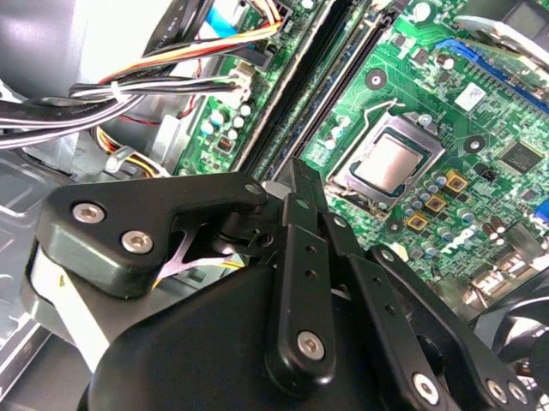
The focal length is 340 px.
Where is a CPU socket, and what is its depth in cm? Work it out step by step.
Position in the image: (391, 154)
Opposite edges: (350, 201), (417, 125)
Apparent size = sqrt((417 - 350)**2 + (201 - 125)**2) = 101 px
Real size ~ 6.6 cm
Distance from the camera = focal length * real size / apparent size = 340 * 6.6 / 101 = 22.2 cm
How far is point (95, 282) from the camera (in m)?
0.071
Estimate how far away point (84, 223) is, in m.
0.072
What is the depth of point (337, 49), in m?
0.185
